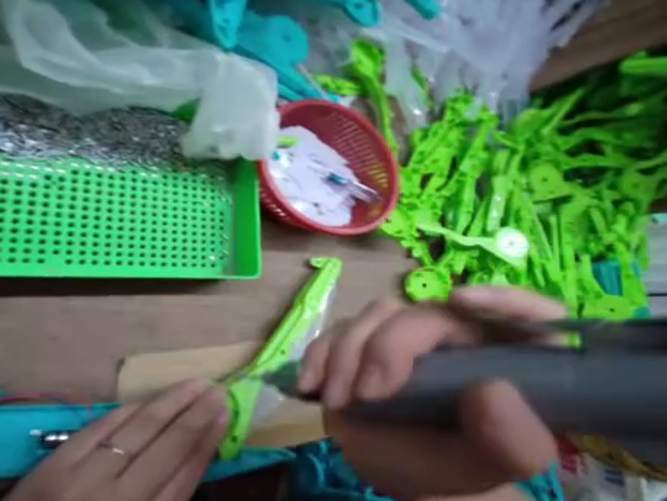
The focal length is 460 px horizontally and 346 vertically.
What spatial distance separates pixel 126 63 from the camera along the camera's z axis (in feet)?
0.664

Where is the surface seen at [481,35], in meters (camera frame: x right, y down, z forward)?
(0.154, -0.304, 0.506)

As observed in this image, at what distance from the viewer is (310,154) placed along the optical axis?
37.5 cm

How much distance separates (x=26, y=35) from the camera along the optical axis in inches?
7.12

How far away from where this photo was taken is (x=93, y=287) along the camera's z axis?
0.257 metres

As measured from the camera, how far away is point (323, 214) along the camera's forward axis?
1.208 feet

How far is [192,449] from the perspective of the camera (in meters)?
0.226

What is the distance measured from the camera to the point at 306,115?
0.348 meters

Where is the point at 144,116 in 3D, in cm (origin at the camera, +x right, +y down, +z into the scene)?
(-12.1, -11.3, 27.5)

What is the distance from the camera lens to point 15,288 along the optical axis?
23.1 cm

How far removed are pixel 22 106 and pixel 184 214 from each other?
0.122m

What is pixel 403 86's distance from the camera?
480 mm

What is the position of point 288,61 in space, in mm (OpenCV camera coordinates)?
(-35, -185, 331)
